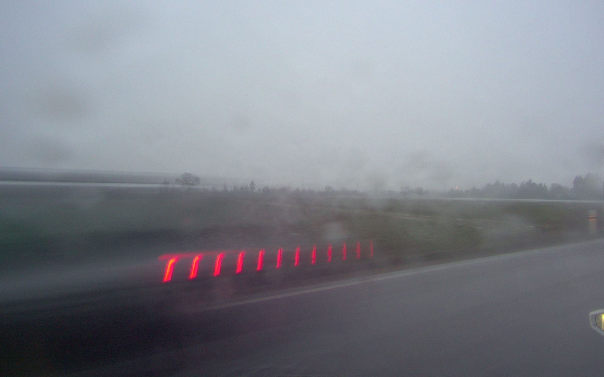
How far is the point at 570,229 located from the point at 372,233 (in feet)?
52.4

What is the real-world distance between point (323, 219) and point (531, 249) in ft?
30.6

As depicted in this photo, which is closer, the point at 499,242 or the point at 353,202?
the point at 353,202

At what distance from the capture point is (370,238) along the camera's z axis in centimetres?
274

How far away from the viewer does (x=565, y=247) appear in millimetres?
9771

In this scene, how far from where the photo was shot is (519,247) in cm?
987

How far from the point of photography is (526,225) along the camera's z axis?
25.9 m

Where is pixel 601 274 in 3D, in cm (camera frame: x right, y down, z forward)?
(552, 149, 576)

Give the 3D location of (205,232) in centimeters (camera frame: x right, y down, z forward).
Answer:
(-96, 39, 300)

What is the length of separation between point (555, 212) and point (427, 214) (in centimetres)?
1397

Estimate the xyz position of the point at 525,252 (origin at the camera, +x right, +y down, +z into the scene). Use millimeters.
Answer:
(6343, 1689, 8883)

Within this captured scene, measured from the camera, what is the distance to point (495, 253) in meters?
8.56

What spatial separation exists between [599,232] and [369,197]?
52.8 feet

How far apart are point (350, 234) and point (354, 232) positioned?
0.05 metres

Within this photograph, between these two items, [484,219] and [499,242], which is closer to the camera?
[499,242]

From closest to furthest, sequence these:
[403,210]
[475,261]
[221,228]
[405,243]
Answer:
1. [221,228]
2. [405,243]
3. [475,261]
4. [403,210]

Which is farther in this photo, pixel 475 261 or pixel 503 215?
pixel 503 215

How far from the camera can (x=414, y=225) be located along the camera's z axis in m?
27.0

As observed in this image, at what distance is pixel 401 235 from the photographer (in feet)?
9.56

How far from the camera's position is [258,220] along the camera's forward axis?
87.4 inches

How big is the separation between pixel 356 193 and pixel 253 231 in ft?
3.62

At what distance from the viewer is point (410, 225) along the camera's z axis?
2722 cm

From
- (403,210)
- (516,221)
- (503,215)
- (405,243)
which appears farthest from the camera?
(403,210)
